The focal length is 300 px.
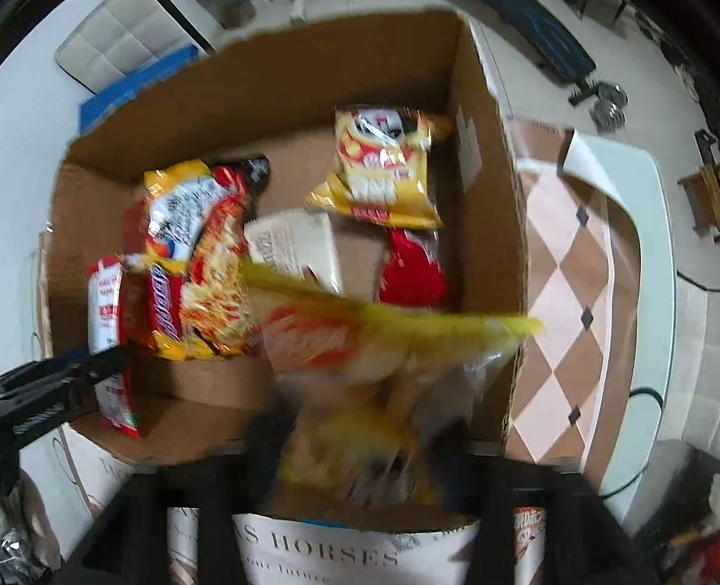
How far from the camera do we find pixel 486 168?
12.2 cm

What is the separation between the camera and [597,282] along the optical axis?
0.609ft

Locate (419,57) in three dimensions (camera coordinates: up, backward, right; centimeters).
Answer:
(13.2, -12.8, 3.3)

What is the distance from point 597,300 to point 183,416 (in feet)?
1.160

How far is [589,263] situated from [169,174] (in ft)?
1.145

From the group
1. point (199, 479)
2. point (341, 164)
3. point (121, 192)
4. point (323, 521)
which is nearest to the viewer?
point (199, 479)

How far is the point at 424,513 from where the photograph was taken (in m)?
0.111

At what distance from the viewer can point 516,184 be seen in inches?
3.73

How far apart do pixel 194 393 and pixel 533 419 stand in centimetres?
28.9

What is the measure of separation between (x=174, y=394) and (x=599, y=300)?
388mm

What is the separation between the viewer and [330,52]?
4.90 inches

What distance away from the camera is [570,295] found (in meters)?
0.190

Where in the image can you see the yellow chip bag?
[357, 362]

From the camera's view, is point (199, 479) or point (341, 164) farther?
point (341, 164)

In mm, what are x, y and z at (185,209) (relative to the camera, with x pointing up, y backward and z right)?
(65, -196, -131)

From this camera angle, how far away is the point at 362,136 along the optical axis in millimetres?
173

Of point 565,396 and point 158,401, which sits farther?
point 158,401

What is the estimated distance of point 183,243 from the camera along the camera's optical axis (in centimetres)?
19.4
